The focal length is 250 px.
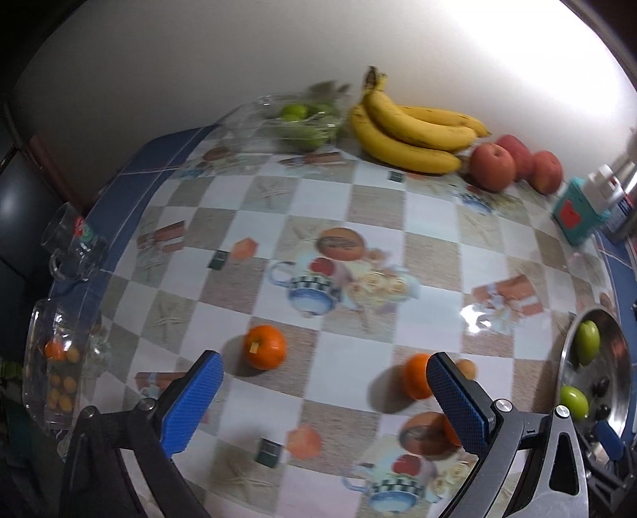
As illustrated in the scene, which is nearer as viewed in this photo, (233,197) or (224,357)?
(224,357)

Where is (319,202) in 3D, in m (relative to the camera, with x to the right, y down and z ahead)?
(-0.004, -0.092, 0.280)

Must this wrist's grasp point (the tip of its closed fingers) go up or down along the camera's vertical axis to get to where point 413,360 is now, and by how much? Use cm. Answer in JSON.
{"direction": "down", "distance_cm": 2.6}

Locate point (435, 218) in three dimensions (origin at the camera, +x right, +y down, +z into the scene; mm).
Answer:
(133, -72, 259)

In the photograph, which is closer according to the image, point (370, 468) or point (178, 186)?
point (370, 468)

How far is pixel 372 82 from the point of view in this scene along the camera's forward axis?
0.263 metres

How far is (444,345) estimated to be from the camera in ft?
0.651

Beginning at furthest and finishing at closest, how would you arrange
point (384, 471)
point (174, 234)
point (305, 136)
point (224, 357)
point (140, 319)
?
point (305, 136), point (174, 234), point (140, 319), point (224, 357), point (384, 471)

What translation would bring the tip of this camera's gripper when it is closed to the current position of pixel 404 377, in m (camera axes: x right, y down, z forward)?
(0.063, 0.039, 0.039)

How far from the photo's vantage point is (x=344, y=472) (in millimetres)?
155

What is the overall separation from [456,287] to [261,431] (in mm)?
229

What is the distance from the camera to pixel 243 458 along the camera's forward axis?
0.535 feet

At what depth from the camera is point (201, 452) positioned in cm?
16.5

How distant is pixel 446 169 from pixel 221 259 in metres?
0.313

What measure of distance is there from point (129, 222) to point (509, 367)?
0.561 m

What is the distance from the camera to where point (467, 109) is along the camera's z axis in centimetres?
28.6

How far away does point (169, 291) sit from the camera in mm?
244

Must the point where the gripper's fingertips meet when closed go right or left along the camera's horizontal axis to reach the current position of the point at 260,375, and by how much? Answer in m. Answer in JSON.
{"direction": "left", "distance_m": 0.054}

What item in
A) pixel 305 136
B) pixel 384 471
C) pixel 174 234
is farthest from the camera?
pixel 305 136

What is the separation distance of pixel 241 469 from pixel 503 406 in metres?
0.206

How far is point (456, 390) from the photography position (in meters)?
0.078

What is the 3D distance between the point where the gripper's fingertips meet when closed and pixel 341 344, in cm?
8.2

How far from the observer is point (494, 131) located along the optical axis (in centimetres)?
29.3

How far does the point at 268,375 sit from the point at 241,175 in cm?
27.1

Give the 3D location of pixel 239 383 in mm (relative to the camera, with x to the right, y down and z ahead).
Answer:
(-74, 92, 196)

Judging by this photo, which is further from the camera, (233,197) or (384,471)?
(233,197)

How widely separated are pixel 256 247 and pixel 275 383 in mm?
144
